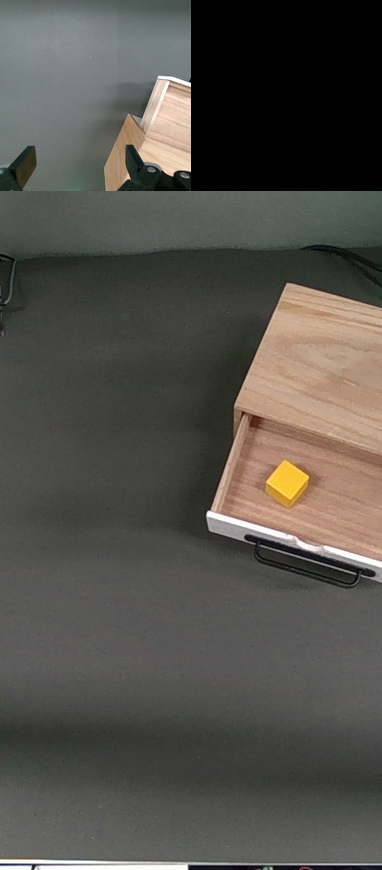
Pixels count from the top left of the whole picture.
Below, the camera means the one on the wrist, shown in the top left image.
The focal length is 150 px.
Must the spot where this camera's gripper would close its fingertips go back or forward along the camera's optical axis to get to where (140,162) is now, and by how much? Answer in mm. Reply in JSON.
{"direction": "back", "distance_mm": 45}

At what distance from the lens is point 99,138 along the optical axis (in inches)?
24.39

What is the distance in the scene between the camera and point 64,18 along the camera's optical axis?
1.738 ft

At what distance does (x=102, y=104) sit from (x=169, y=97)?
234 mm

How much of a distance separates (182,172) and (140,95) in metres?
0.496

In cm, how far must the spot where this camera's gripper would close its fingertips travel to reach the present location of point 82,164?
53.3

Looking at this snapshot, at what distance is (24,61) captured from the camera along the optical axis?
0.559 m

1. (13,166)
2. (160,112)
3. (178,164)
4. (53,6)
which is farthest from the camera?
(53,6)

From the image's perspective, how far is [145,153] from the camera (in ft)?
1.287

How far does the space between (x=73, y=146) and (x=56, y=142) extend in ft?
0.225

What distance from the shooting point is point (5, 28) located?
537 mm

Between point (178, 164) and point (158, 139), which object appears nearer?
point (178, 164)

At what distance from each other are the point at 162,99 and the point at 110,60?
0.237m

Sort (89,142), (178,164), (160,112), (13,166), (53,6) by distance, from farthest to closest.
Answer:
(89,142)
(53,6)
(160,112)
(178,164)
(13,166)

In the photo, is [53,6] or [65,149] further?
[65,149]

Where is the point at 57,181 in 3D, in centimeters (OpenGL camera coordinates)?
(-16.9, -37.8, -66.3)

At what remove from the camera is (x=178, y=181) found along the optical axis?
9.5cm

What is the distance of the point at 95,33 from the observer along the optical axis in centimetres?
53.9

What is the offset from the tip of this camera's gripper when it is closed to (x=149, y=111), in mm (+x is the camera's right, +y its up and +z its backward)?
(170, 19, -283)

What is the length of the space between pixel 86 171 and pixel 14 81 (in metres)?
0.472

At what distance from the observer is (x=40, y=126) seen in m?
0.611

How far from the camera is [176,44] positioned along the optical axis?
0.545 metres

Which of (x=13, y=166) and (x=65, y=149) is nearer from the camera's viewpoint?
(x=13, y=166)

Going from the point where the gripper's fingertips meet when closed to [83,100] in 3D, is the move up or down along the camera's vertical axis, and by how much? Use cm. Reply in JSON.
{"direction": "up", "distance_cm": 4.5}

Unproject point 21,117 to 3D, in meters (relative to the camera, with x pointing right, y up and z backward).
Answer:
(-0.296, -0.088, -0.604)

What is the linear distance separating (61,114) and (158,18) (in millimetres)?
484

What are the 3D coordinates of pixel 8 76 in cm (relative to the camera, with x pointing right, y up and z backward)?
(-33.0, 7.3, -57.1)
